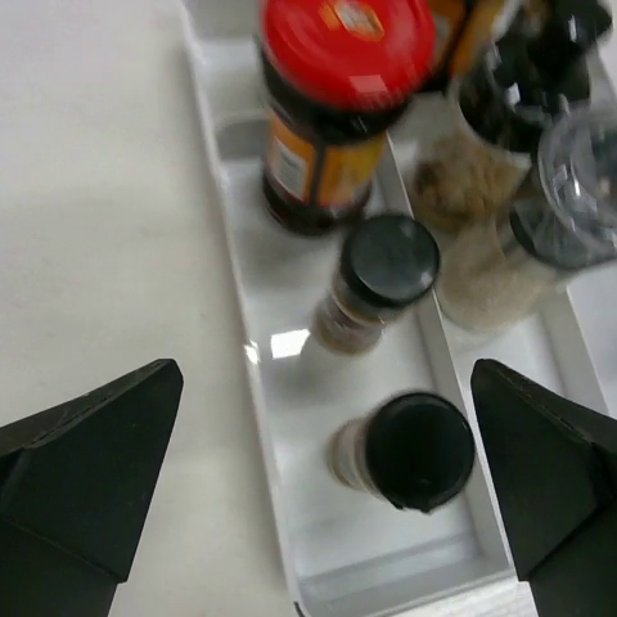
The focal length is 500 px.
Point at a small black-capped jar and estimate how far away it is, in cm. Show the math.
Pixel: (391, 257)
Edge pixels: (336, 269), (416, 301)
Size in pixels = √((416 - 336)² + (301 - 269)²) = 86 px
Physical size ≈ 3.3 cm
Distance = focal length × physical size / size in pixels = 500 × 3.3 / 86 = 19.2 cm
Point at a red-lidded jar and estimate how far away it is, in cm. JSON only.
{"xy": [345, 63], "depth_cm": 17.8}
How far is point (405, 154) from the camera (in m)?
0.33
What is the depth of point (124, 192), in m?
0.30
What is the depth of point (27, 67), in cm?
31.1
